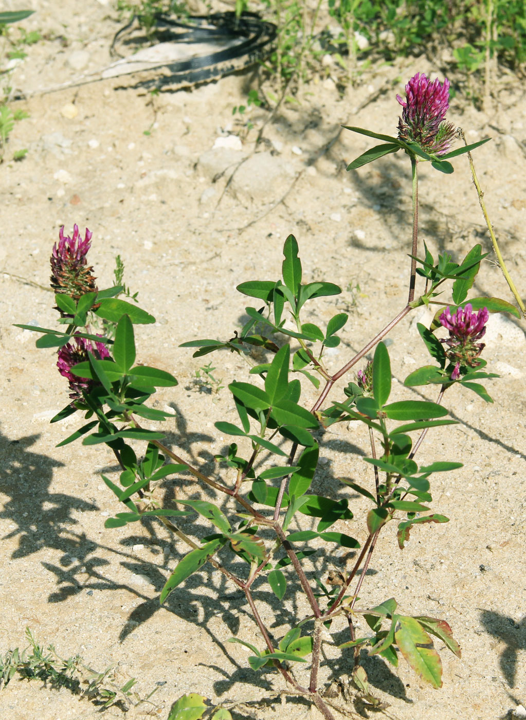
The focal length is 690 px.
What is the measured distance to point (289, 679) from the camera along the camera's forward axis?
69.9 inches

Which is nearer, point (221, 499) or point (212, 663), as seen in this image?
point (212, 663)

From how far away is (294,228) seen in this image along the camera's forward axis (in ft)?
12.5

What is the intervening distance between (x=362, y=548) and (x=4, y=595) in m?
1.19

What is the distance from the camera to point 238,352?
180cm

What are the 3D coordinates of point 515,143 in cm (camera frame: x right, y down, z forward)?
(151, -130, 411)

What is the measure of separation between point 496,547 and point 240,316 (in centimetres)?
162

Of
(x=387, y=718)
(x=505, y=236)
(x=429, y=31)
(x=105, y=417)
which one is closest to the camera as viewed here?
(x=105, y=417)

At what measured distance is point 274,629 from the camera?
2078 millimetres

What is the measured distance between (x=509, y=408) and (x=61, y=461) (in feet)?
5.99

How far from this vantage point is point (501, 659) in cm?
197

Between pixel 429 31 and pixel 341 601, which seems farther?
pixel 429 31

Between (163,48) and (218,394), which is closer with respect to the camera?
(218,394)

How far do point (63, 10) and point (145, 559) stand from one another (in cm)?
479

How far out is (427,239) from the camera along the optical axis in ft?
12.1

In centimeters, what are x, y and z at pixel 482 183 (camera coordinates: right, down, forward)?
(127, -102, 395)

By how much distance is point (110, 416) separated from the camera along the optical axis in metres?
1.58

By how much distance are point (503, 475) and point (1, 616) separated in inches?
70.3

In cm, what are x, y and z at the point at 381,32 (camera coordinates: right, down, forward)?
(84, -233, 487)

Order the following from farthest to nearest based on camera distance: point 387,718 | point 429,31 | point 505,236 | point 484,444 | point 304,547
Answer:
1. point 429,31
2. point 505,236
3. point 484,444
4. point 304,547
5. point 387,718

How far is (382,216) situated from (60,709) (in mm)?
2929

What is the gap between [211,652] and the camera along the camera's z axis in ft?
6.56

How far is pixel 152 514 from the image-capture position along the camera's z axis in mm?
1528
